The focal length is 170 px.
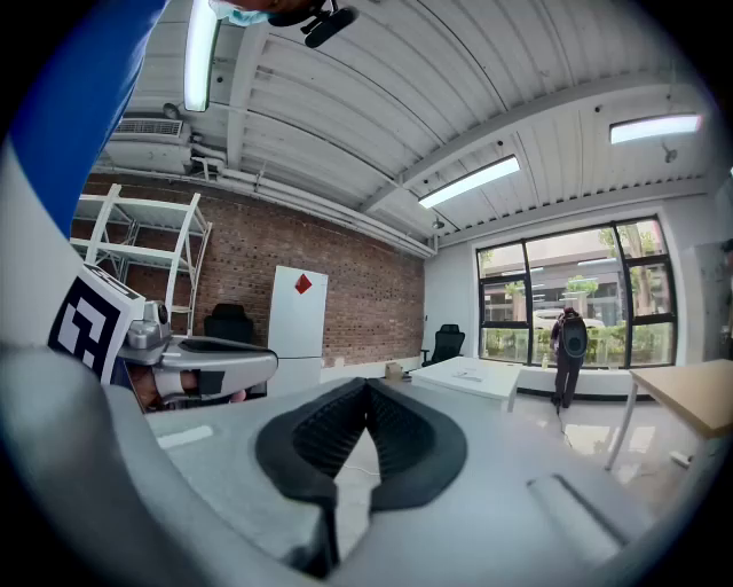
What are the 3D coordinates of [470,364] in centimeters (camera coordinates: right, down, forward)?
(83.3, 58.7, 124.3)

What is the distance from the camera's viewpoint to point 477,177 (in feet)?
4.532

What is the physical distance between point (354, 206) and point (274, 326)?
2255 millimetres

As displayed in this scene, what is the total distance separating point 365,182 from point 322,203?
2.215ft

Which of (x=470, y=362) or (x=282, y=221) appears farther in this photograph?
(x=282, y=221)

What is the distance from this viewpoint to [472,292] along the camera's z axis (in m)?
2.957

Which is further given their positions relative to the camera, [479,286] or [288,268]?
[479,286]

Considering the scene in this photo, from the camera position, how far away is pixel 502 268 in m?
2.763

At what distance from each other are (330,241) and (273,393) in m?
2.093

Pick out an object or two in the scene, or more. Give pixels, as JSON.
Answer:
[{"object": "backpack", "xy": [570, 343]}]

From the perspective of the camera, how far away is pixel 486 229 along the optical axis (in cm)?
270.4

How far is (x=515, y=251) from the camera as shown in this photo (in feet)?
8.439

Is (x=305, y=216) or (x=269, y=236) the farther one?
(x=305, y=216)

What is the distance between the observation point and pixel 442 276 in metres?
3.510

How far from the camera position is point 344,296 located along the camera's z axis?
2.589 meters

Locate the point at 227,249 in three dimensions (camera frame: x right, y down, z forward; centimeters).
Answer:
(-168.0, -51.4, 168.3)

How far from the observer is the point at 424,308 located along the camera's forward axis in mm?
3746

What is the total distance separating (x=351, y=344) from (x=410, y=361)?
4.904ft
